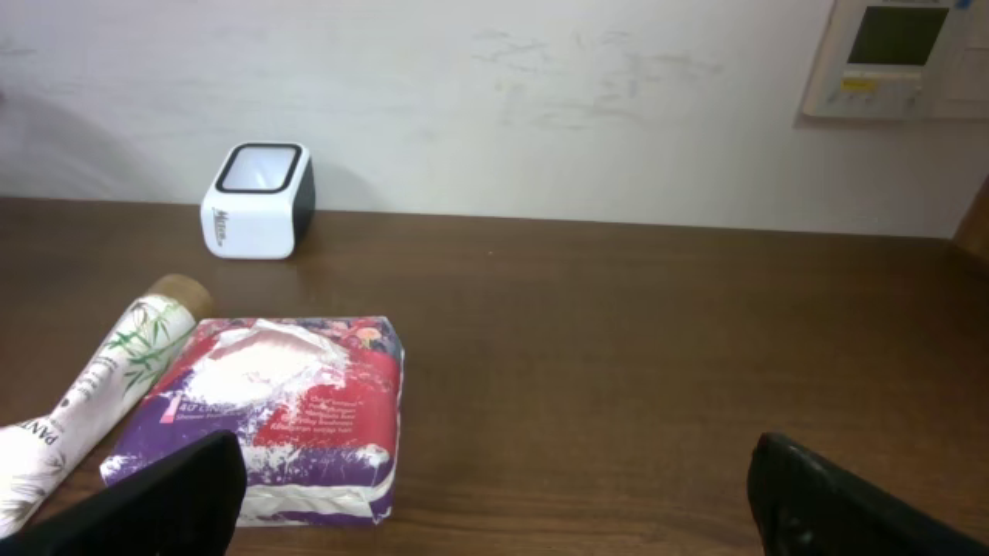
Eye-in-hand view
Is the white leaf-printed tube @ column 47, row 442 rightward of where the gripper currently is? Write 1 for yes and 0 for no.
0
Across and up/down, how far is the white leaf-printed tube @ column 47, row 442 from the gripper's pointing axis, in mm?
231 left; 115 down
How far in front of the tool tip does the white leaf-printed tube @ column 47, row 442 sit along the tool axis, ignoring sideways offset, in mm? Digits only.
126
